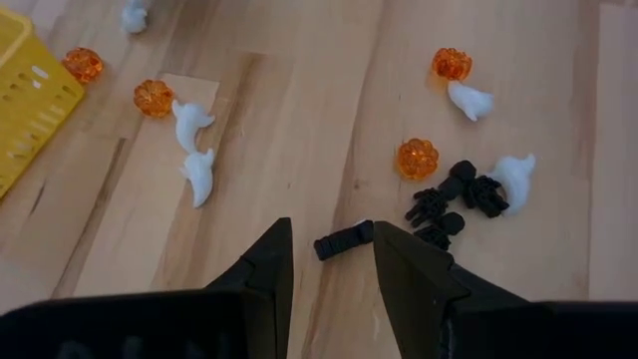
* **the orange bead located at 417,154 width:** 0.02 meters
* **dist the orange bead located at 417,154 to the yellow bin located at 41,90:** 0.22 meters
